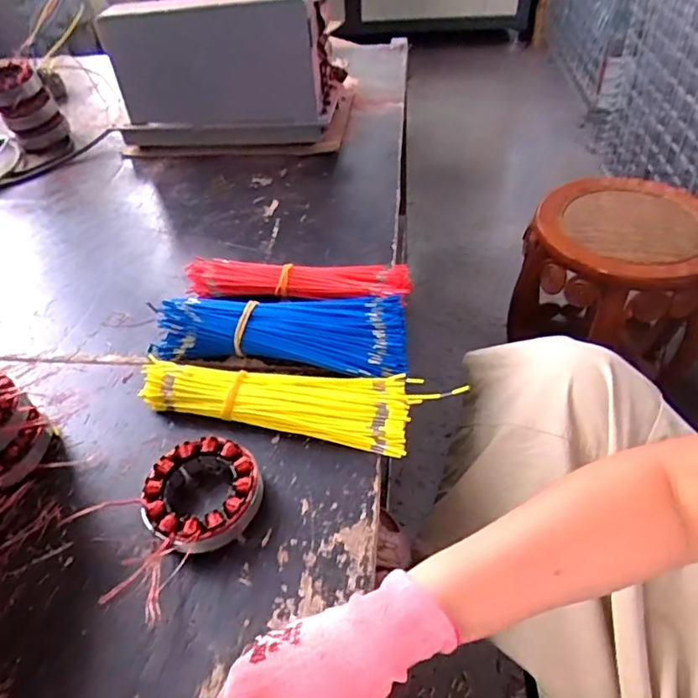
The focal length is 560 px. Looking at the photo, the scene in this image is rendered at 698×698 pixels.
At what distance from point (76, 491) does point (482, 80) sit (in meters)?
2.650

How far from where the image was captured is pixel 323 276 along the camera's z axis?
59.9 centimetres

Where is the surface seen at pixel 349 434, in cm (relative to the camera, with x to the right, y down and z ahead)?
(0.0, 7.2, 46.7)

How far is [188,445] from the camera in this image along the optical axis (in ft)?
1.476

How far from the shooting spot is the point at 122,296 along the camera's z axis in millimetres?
639

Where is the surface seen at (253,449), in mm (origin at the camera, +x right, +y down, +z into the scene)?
(-81, 86, 478)

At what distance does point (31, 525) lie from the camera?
0.441 meters

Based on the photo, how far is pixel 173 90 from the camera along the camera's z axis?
0.805 meters

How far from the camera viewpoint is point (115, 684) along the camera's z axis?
360 mm

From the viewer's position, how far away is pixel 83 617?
39.3cm

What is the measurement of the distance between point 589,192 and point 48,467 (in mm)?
980

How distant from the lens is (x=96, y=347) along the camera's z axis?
0.576 meters

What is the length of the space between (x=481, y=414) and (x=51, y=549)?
42.2 centimetres

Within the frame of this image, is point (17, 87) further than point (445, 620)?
Yes

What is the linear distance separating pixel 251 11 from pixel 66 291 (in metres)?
0.434

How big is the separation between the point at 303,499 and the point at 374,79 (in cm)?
86.4

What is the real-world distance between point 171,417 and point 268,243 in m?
0.272

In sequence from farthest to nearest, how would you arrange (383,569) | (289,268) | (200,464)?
(383,569) → (289,268) → (200,464)

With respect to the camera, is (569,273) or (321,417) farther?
(569,273)

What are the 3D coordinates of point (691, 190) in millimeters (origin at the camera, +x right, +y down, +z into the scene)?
(653, -301, 1065)

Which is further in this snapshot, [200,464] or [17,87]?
[17,87]

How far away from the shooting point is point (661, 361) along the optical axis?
3.872ft

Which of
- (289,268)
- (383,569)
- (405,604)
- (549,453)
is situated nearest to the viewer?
(405,604)
